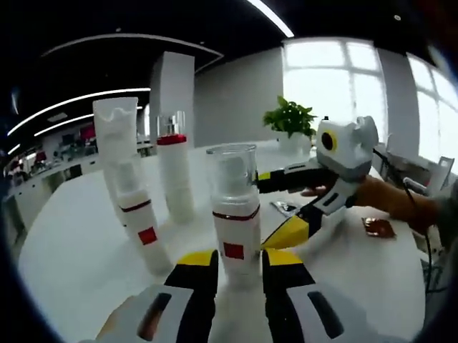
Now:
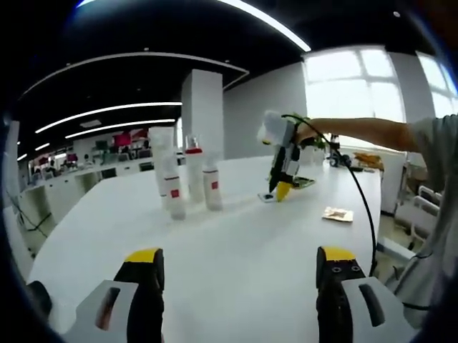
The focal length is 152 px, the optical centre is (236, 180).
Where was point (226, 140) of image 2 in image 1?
[195, 126]
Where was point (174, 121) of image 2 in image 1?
[142, 108]
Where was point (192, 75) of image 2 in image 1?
[163, 58]
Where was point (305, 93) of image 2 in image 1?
[282, 79]
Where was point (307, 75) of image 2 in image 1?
[286, 61]
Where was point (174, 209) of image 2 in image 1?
[150, 262]
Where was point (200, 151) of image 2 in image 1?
[183, 139]
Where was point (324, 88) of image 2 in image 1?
[303, 76]
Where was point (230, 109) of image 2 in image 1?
[201, 96]
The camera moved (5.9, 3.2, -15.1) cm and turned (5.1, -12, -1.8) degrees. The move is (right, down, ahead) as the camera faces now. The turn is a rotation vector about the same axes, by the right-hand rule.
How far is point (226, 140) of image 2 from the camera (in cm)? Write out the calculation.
In image 1: (195, 126)
Lens distortion: small
With the camera's turn undone = (195, 126) rotated by (-5.1, 12, 1.8) degrees = (230, 142)
Shift in x = 230 - 226 = 4 px, too small to triangulate
Depth ~ 415.1 cm
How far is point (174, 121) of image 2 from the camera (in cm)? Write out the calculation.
In image 1: (142, 108)
Lens distortion: too large to triangulate
Depth ~ 486.7 cm
